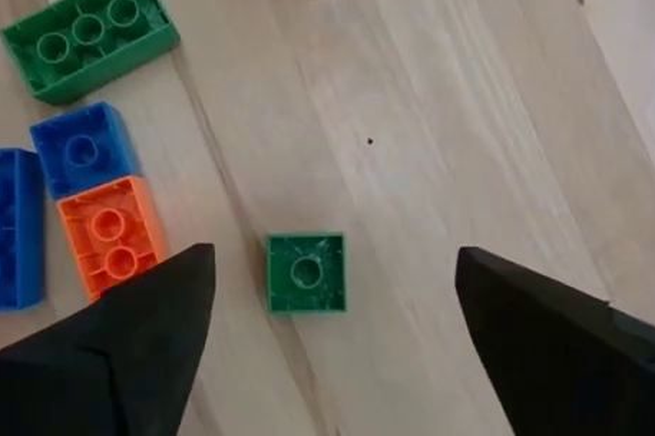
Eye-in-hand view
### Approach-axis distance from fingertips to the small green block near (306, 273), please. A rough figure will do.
7 cm.

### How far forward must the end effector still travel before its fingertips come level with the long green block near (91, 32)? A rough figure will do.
11 cm.

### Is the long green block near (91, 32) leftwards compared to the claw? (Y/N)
Y.

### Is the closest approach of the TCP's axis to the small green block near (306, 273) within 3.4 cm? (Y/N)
N.

